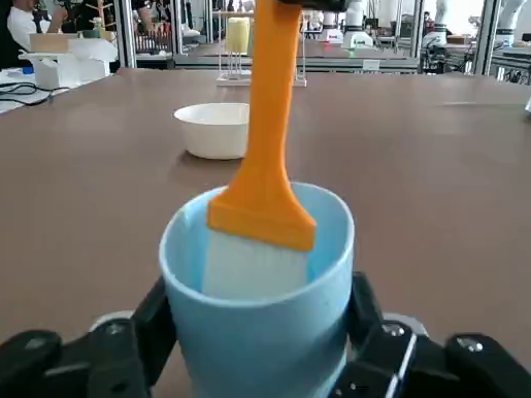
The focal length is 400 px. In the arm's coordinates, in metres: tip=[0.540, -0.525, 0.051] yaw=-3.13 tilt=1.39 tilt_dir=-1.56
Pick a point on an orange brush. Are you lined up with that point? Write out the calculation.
Orange brush: at (265, 141)
Spot straight below the gripper: (267, 285)
Offset right in the image ~ 0.001 m
Offset up in the image ~ -0.015 m (measured in the arm's xy plane; from this camera angle, the point appears above the landing spot)
Image right, in the arm's axes = (cos(yaw), sin(yaw)) = (cos(-3.13), sin(-3.13)) = (-1.000, -0.012)
Image up, in the arm's axes = (-sin(yaw), cos(yaw)) = (0.012, -1.000)
Move = offset right * image right + offset up * image up = 0.001 * (-1.000, -0.012) + (-0.015) * (0.012, -1.000) = (-0.001, 0.015) m
Goal = tip + move = (0.540, -0.525) + (-0.001, 0.015) = (0.539, -0.510) m
Distance to move = sqrt((-0.001)**2 + 0.015**2) = 0.015 m
Lined up (within 0.02 m)? 0.015 < 0.02, so yes
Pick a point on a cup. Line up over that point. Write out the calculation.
Cup: at (259, 306)
Spot straight below the gripper: (267, 285)
Offset right in the image ~ 0.001 m
Offset up in the image ~ -0.049 m
Image right, in the arm's axes = (cos(yaw), sin(yaw)) = (cos(-3.13), sin(-3.13)) = (-1.000, -0.012)
Image up, in the arm's axes = (-sin(yaw), cos(yaw)) = (0.012, -1.000)
Move = offset right * image right + offset up * image up = 0.001 * (-1.000, -0.012) + (-0.049) * (0.012, -1.000) = (-0.002, 0.049) m
Goal = tip + move = (0.540, -0.525) + (-0.002, 0.049) = (0.538, -0.476) m
Distance to move = sqrt((-0.002)**2 + 0.049**2) = 0.049 m
Lined up to begin with (within 0.02 m)? 0.049 >= 0.02, so no
